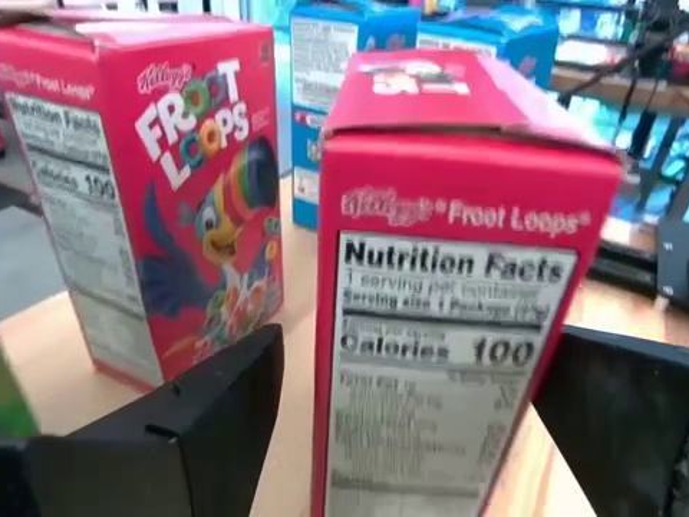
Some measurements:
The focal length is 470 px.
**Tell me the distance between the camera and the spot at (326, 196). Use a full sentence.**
From where the picture was taken, the spot at (326, 196) is about 2.8 inches away.

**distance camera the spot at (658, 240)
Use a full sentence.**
The camera sees the spot at (658, 240) at a depth of 22.1 inches.

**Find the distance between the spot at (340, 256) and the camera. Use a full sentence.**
Looking through the camera, the spot at (340, 256) is about 3.0 inches away.

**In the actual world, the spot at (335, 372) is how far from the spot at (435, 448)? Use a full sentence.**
The straight-line distance between the spot at (335, 372) and the spot at (435, 448) is 1.2 inches.

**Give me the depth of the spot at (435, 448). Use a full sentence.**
From where the picture was taken, the spot at (435, 448) is about 3.9 inches away.

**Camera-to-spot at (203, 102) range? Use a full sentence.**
The spot at (203, 102) is at a depth of 5.5 inches.

